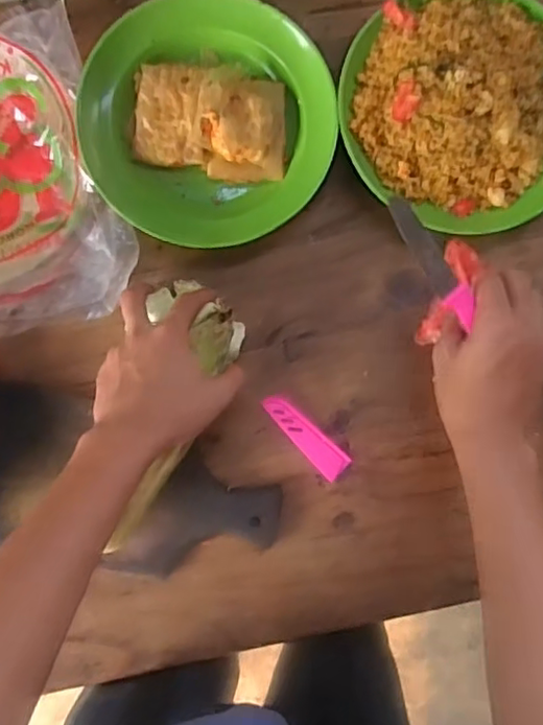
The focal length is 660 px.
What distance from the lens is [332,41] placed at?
61.6cm

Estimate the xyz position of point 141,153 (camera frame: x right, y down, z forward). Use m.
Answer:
(-0.113, -0.183, 0.584)

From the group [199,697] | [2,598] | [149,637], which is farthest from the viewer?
[149,637]

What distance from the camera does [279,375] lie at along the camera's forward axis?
58.2 centimetres

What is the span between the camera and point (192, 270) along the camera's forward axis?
1.931ft

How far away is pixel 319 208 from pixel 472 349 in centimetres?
22.1

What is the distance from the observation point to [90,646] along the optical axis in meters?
0.56

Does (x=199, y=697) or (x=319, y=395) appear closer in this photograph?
(x=199, y=697)

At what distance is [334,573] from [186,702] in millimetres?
158

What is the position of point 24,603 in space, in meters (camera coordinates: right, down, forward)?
(-0.127, 0.124, 0.337)

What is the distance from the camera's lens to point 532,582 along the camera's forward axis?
0.39m

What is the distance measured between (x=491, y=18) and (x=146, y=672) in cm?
63.9

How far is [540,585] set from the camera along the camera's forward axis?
0.39 metres

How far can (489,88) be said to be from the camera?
0.56 m

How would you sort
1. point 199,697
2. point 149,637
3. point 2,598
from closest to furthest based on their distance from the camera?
point 2,598, point 199,697, point 149,637

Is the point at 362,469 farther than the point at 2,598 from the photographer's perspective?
Yes

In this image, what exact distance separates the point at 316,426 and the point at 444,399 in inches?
5.36

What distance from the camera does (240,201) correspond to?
0.59 meters

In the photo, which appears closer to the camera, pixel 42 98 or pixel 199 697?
pixel 199 697

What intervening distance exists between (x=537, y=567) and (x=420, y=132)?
1.196 ft

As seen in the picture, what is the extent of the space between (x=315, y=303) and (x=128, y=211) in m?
0.18

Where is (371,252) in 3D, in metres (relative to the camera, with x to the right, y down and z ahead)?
(0.089, -0.098, 0.590)

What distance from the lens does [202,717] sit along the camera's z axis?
47.3 cm
